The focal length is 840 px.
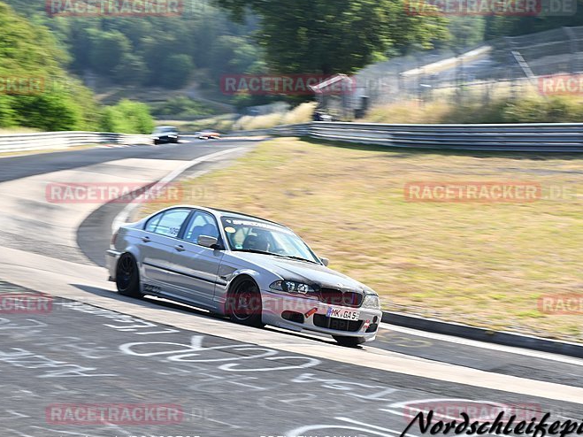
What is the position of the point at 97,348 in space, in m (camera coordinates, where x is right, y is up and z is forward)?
(-1.57, -1.06, 6.82)

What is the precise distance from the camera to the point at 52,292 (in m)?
9.59

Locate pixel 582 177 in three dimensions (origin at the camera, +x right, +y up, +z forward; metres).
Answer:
(7.40, 1.05, 21.14)

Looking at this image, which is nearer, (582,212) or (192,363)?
(192,363)

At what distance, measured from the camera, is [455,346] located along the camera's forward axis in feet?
32.3

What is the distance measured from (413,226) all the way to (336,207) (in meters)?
2.77

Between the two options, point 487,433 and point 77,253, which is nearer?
point 487,433

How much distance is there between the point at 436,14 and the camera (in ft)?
200

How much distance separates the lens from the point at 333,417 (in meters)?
5.33

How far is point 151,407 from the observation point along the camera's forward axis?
17.2 ft

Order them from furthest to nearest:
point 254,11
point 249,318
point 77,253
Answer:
1. point 254,11
2. point 77,253
3. point 249,318

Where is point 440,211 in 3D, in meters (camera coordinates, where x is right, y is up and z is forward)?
(3.42, 0.15, 19.20)

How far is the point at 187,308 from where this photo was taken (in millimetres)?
10611

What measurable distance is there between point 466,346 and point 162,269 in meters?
3.80

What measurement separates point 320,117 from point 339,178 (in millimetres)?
19324

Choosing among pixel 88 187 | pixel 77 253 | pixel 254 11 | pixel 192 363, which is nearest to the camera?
pixel 192 363

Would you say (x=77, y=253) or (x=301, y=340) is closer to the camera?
(x=301, y=340)

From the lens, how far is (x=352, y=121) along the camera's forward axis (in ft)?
132

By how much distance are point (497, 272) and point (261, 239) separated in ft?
16.6

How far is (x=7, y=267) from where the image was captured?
1128cm

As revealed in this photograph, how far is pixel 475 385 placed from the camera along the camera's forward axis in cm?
687

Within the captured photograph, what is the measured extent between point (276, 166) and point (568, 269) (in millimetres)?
14965

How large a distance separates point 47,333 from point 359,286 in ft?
11.9
